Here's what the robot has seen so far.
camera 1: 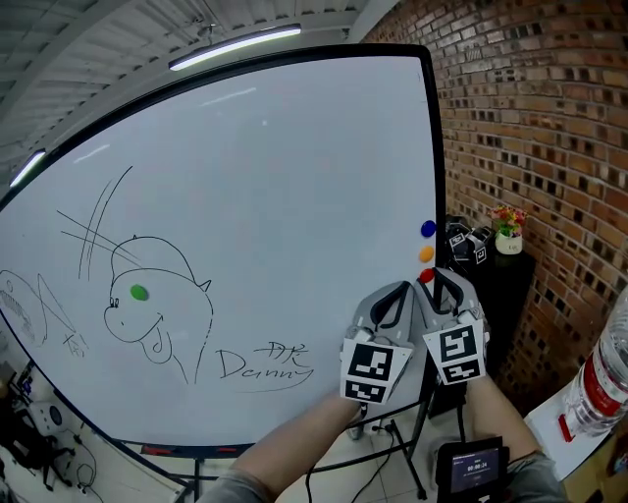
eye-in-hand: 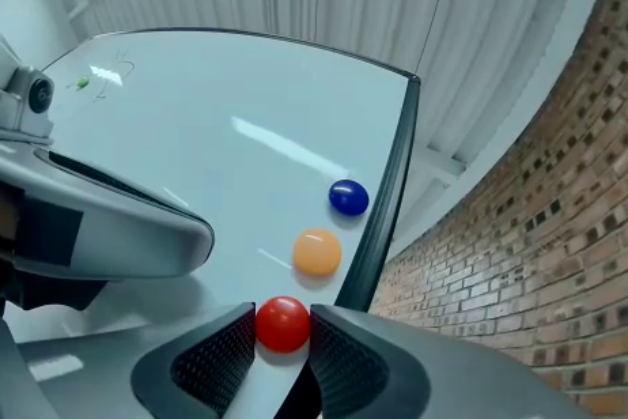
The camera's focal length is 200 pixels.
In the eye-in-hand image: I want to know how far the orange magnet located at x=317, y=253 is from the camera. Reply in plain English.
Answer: Around 0.119 m.
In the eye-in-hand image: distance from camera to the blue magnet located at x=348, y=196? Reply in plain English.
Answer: Around 0.138 m.
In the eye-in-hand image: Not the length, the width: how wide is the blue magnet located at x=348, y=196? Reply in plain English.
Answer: 0.028 m or so.
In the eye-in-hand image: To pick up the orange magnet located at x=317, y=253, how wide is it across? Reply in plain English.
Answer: I'd estimate 0.028 m.
